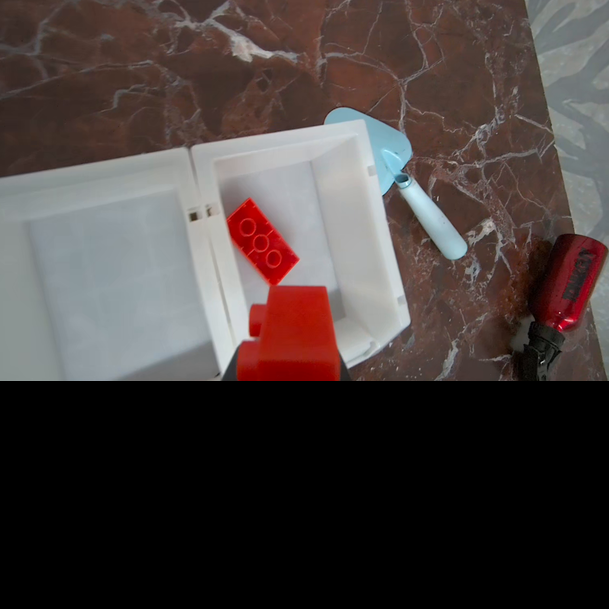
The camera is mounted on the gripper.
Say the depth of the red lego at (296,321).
Looks like 2.8 inches.
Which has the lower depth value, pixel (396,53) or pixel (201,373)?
pixel (201,373)
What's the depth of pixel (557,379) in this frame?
Roughly 14.8 inches from the viewpoint.
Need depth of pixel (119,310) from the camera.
It's roughly 7.4 inches from the lens.
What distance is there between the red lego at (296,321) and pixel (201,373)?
Approximately 7.3 inches.
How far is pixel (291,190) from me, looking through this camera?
Roughly 9.9 inches.
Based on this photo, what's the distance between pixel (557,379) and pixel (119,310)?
Best guess: 21.0 inches.
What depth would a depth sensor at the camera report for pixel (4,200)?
Close to 4.6 inches.
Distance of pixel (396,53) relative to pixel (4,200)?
Around 13.8 inches.
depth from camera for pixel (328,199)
Approximately 9.6 inches.
